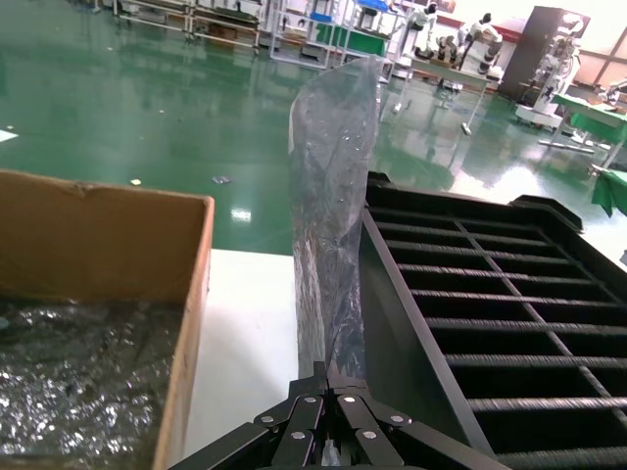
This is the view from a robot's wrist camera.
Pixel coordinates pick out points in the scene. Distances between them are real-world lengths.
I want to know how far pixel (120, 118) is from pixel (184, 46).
3.12 metres
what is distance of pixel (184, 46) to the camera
5.33 metres
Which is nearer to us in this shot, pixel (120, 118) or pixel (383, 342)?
pixel (383, 342)
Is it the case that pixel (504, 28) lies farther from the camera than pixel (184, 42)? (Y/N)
Y
